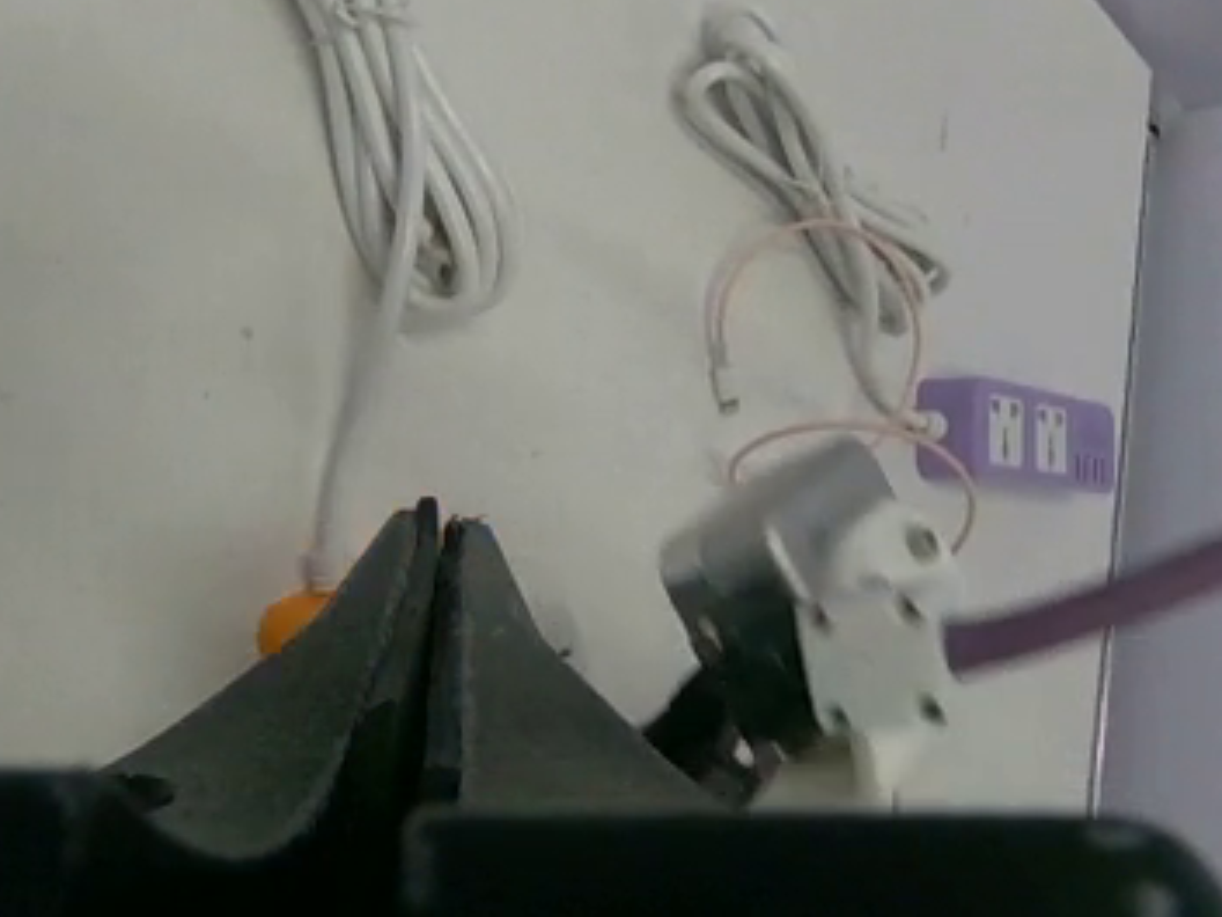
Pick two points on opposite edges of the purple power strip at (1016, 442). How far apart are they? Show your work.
Physical size ~ 4.8 cm
Opposite edges: (1013, 483), (1021, 386)
Apparent size = sqrt((1021 - 1013)**2 + (483 - 386)**2) = 97 px
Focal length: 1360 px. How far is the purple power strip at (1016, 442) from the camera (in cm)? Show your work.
Depth = focal length * physical size / apparent size = 1360 * 4.8 / 97 = 67.3 cm
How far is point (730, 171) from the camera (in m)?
0.566
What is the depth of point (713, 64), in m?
0.528
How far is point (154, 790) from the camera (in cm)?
7.5
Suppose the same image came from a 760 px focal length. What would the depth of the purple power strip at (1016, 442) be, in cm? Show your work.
Depth = focal length * physical size / apparent size = 760 * 4.8 / 97 = 37.6 cm
